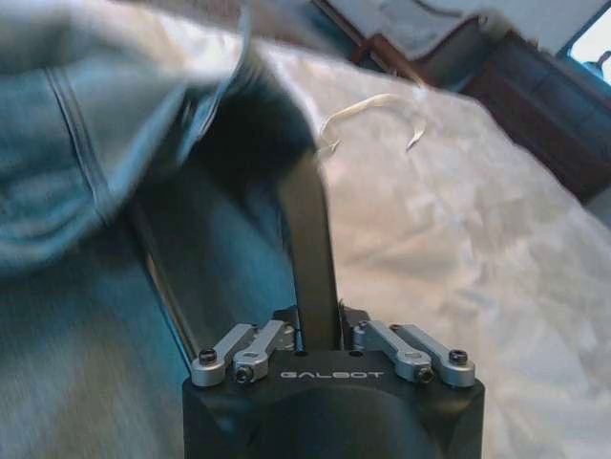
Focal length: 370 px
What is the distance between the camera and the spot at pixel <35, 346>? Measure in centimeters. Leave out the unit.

22.2

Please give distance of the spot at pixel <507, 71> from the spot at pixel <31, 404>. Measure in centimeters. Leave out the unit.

309.5

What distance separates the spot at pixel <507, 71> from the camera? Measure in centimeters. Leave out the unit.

257.2

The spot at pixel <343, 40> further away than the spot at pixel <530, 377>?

yes

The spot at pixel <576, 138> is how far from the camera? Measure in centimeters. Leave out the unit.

238.1

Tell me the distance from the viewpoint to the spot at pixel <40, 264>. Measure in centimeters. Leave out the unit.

21.7

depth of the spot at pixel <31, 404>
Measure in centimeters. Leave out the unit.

20.6

